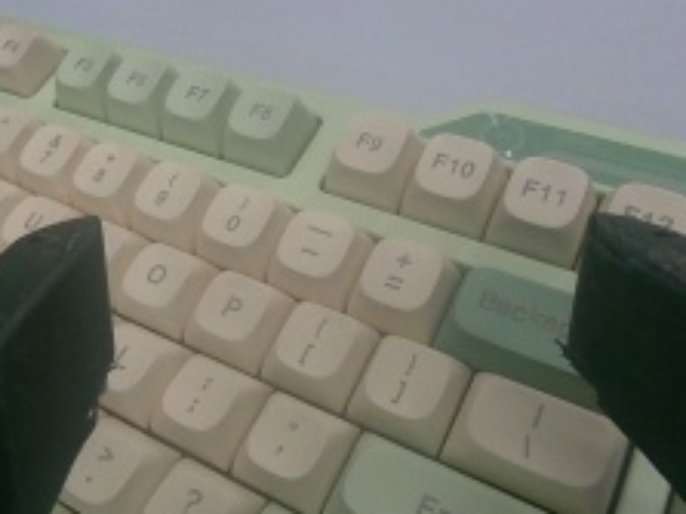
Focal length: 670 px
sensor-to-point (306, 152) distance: 16.0 centimetres
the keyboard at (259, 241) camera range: 13.9 centimetres
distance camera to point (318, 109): 16.7 centimetres
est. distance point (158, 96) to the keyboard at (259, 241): 5.5 centimetres
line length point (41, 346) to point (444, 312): 7.7 centimetres
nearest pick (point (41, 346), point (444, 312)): Point (41, 346)
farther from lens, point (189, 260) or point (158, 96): Point (158, 96)
